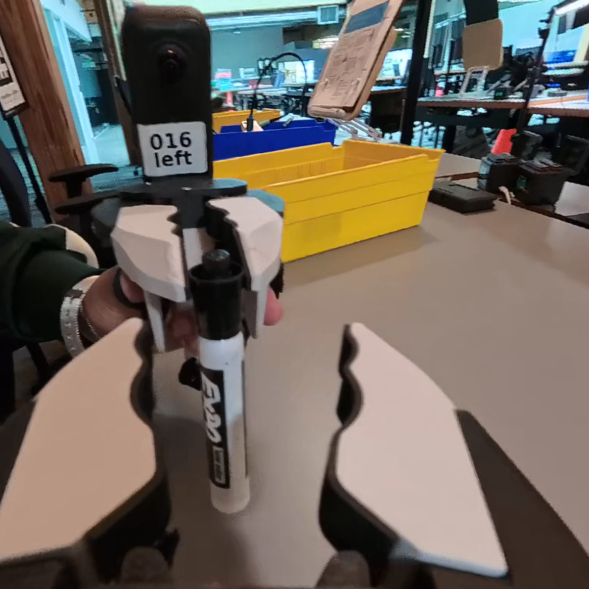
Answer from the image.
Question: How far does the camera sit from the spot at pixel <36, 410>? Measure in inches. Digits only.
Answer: 3

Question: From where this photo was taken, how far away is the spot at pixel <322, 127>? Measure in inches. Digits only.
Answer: 37

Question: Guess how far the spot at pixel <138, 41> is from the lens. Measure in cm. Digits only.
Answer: 21

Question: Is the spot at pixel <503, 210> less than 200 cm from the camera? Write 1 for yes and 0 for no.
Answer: 1

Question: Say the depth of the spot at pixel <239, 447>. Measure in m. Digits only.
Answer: 0.16

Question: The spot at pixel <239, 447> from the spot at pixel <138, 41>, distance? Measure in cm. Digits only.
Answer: 20

